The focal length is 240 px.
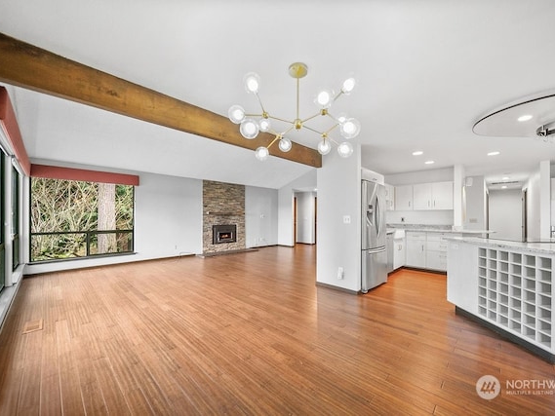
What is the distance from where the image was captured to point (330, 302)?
366 centimetres

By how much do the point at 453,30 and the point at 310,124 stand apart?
1.87m

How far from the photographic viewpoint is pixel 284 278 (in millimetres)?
5138

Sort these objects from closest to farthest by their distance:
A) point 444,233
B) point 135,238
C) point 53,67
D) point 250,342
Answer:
point 53,67 → point 250,342 → point 444,233 → point 135,238

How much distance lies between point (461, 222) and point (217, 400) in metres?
6.27

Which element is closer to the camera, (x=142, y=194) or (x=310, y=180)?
(x=142, y=194)

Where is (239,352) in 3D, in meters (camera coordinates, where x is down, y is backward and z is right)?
(1.41, -2.37, -0.37)

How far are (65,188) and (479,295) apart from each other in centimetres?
840

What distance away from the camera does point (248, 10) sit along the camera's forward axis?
1428mm

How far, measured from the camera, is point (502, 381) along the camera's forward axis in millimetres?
1890

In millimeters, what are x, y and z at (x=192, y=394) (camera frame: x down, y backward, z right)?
(1399, -1836, -633)

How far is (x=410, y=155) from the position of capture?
4.83 metres

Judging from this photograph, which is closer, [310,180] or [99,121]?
[99,121]

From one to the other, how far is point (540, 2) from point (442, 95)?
3.75 feet

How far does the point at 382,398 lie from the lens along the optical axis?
1.73 meters

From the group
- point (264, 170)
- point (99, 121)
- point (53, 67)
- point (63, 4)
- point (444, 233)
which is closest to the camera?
point (63, 4)

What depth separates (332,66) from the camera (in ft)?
6.34

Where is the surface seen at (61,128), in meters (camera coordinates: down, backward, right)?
(-1.37, -4.25, -3.68)

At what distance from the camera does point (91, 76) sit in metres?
2.08

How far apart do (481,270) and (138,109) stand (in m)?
4.31

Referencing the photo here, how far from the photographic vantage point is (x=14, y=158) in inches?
161

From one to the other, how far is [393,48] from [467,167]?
547 centimetres
